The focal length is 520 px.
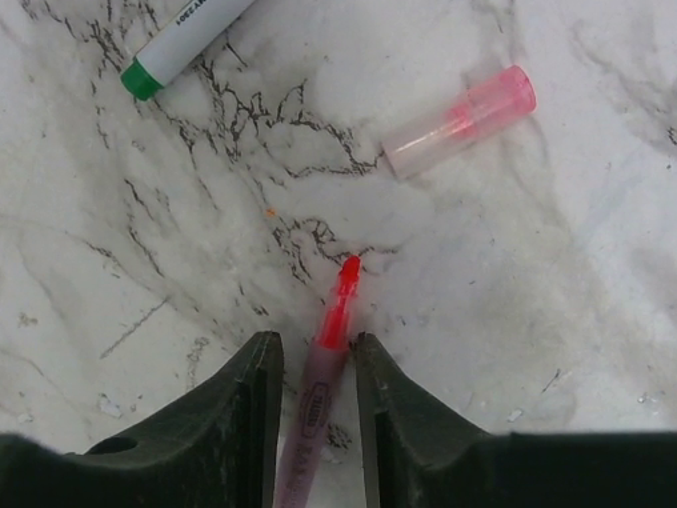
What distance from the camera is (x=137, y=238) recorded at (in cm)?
15.5

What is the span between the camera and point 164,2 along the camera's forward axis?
14.5cm

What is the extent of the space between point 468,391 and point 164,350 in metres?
0.092

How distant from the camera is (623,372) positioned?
145mm

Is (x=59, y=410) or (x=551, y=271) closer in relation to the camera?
(x=551, y=271)

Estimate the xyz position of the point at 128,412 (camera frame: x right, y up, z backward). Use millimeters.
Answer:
(-67, -50, -163)

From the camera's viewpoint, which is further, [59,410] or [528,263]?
[59,410]

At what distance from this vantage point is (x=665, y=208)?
0.455 feet

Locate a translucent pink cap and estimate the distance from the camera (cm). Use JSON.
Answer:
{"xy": [460, 120], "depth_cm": 14.1}

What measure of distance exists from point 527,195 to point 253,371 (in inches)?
3.41

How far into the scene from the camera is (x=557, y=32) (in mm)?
136

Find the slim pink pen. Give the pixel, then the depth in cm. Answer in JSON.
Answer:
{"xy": [307, 420], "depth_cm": 15.0}

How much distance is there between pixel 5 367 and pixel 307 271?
10.4 cm

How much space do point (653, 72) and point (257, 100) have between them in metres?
0.104

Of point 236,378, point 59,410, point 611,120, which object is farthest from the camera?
point 59,410

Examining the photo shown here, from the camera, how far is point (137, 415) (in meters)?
0.163

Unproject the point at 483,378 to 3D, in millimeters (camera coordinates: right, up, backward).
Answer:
(42, -36, -150)

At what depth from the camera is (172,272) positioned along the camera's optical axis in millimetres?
155

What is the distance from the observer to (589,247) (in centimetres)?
14.2
